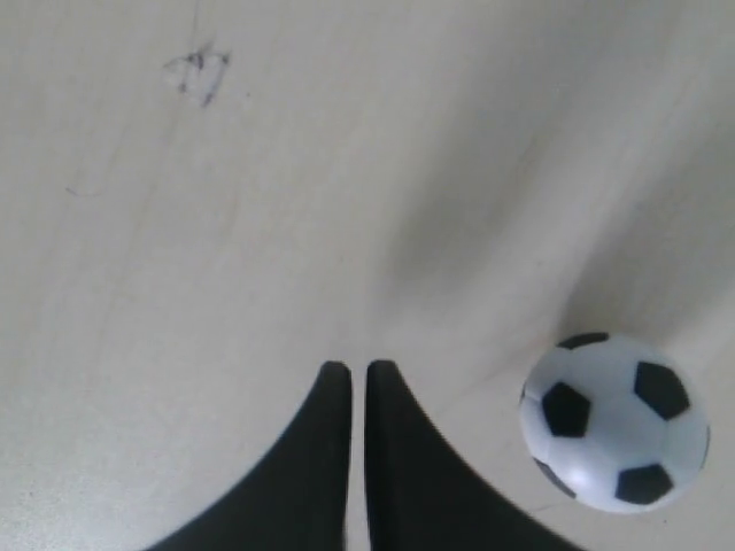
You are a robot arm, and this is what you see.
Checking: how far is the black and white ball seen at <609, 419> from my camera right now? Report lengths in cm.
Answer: 10.3
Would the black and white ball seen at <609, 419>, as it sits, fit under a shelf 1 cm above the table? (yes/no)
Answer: No
